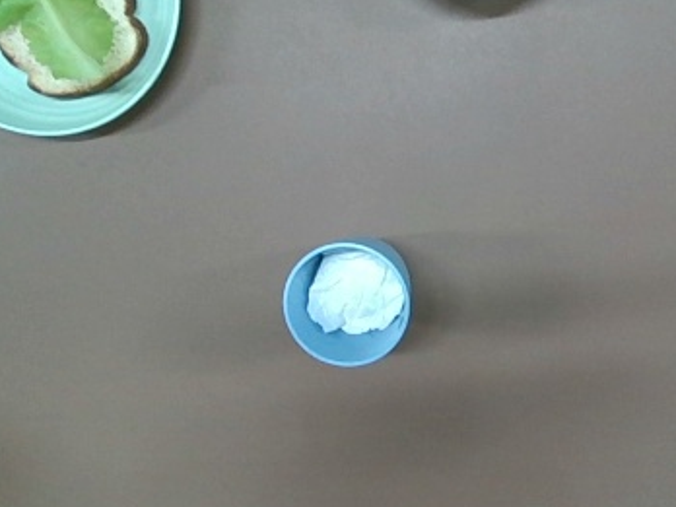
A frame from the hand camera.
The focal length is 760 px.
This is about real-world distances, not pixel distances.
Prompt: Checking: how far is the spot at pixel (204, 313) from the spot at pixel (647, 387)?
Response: Roughly 344 millimetres in a straight line.

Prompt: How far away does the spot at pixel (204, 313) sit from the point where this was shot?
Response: It's roughly 597 millimetres from the lens.

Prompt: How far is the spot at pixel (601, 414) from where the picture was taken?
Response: Around 557 millimetres.

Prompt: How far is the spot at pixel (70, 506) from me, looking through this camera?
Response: The spot at pixel (70, 506) sits about 643 millimetres away.

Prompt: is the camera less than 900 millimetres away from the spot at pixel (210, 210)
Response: yes

